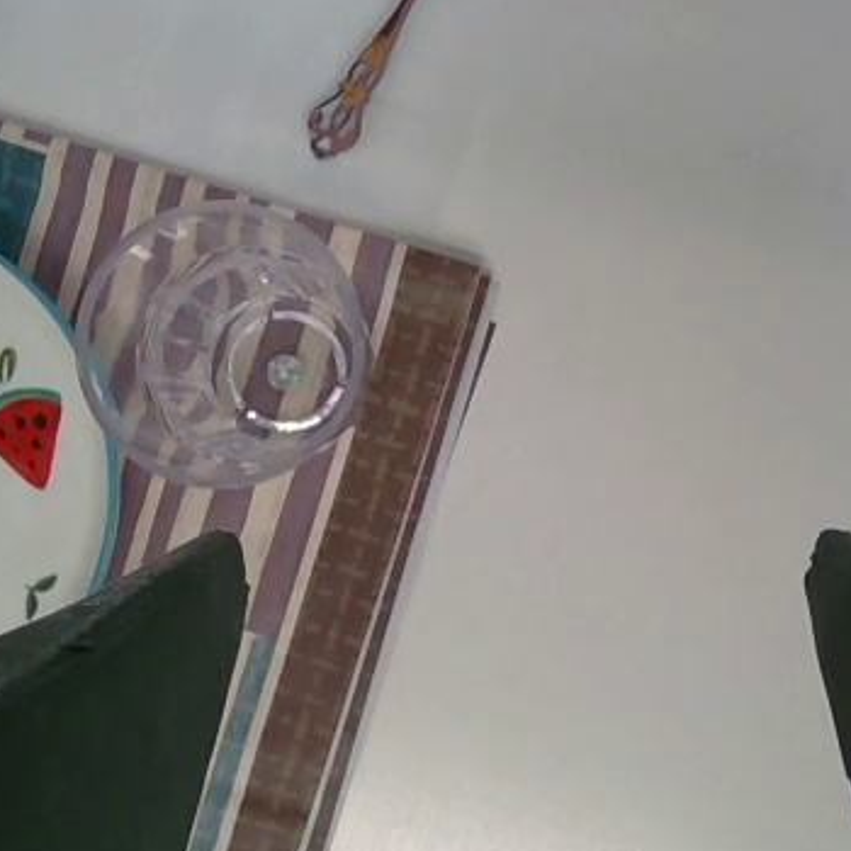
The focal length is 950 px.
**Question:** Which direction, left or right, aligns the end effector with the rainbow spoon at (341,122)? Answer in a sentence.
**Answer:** Pretty sure it's left.

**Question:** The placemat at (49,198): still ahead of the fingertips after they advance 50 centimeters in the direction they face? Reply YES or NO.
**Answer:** NO

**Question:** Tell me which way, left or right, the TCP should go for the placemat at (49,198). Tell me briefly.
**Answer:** Left for the placemat at (49,198).

